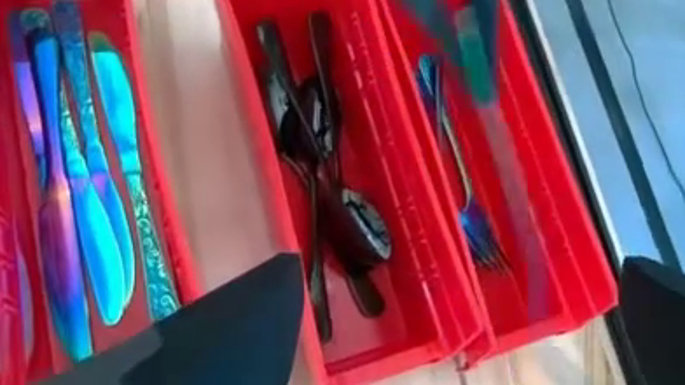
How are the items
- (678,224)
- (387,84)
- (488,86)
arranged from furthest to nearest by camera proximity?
(678,224) → (387,84) → (488,86)

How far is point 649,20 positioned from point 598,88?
434 mm

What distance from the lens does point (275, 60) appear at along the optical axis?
0.442 m

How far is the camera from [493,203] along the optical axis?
464 millimetres

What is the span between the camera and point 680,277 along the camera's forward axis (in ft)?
0.288

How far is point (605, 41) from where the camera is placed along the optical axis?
1919 mm

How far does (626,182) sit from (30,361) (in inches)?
70.99

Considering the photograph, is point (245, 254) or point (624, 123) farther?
point (624, 123)

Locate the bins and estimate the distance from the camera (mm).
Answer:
[460,291], 344 mm

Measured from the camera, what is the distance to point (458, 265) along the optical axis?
1.122 feet

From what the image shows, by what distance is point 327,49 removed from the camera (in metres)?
0.448

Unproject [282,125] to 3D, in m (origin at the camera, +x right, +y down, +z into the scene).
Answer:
(-0.044, -0.051, 0.441)

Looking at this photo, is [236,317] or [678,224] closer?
[236,317]

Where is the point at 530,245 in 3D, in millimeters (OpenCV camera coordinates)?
(146, 41, 429)

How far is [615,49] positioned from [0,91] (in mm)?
1989

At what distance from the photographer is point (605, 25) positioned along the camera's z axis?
1.942 meters

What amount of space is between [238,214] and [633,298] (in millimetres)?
352

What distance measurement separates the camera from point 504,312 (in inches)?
17.53
